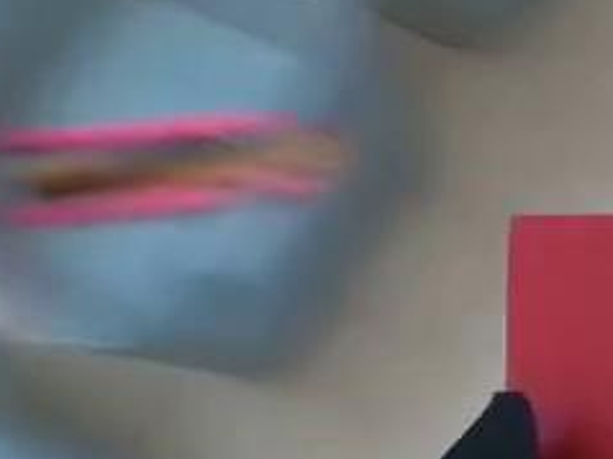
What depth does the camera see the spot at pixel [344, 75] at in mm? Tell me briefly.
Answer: 259 millimetres from the camera.
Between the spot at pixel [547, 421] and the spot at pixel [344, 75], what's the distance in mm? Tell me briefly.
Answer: Estimated: 179 millimetres.
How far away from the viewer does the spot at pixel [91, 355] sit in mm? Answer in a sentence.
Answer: That's 354 millimetres.
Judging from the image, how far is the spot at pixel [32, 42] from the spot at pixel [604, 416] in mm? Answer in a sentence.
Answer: It's about 353 millimetres.
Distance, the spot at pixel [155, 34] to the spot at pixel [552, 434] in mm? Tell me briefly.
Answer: About 340 millimetres, straight-line.
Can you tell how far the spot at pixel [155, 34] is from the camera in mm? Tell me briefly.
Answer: Maybe 402 millimetres.
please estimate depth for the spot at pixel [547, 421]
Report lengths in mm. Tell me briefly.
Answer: Around 94 millimetres.
